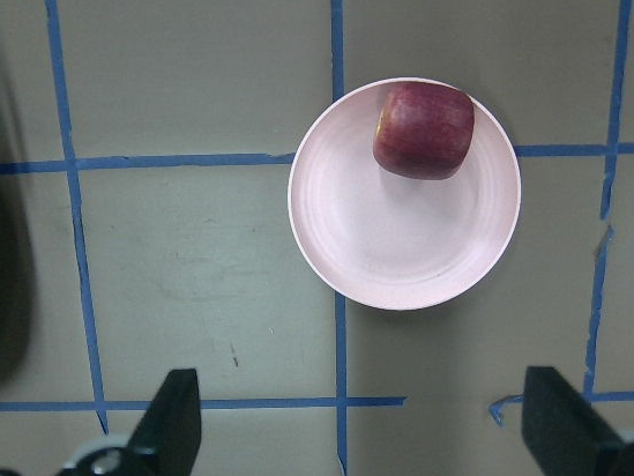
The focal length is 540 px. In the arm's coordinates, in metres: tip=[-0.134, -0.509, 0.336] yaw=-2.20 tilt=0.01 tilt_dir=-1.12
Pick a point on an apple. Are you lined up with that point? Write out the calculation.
Apple: pixel (423, 131)
Where the gripper would land: (340, 222)
Gap right in the picture ≈ 0.060 m
Gap up in the picture ≈ 0.077 m
Picture right, in the arm's axes = (cos(yaw), sin(yaw)) = (cos(-2.20), sin(-2.20)) = (-0.589, -0.808)
Picture up, in the arm's axes = (-sin(yaw), cos(yaw)) = (0.808, -0.589)
Move = gap right × picture right + gap up × picture up = 0.060 × (-0.589, -0.808) + 0.077 × (0.808, -0.589) = (0.027, -0.094) m
New position = tip + move = (-0.134, -0.509) + (0.027, -0.094) = (-0.107, -0.603) m
Length of the move = √(0.027² + (-0.094)²) = 0.098 m
Lined up (within 0.02 m)? 0.098 ≥ 0.02, so no
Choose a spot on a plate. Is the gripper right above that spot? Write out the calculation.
Plate: pixel (404, 242)
Where the gripper would land: (340, 222)
Gap right in the picture ≈ 0.059 m
Gap up in the picture ≈ -0.019 m
Picture right, in the arm's axes = (cos(yaw), sin(yaw)) = (cos(-2.20), sin(-2.20)) = (-0.589, -0.808)
Picture up, in the arm's axes = (-sin(yaw), cos(yaw)) = (0.808, -0.589)
Move = gap right × picture right + gap up × picture up = 0.059 × (-0.589, -0.808) + (-0.019) × (0.808, -0.589) = (-0.050, -0.036) m
New position = tip + move = (-0.134, -0.509) + (-0.050, -0.036) = (-0.184, -0.545) m
Length of the move = √((-0.050)² + (-0.036)²) = 0.062 m
Lined up (within 0.02 m)? 0.062 ≥ 0.02, so no
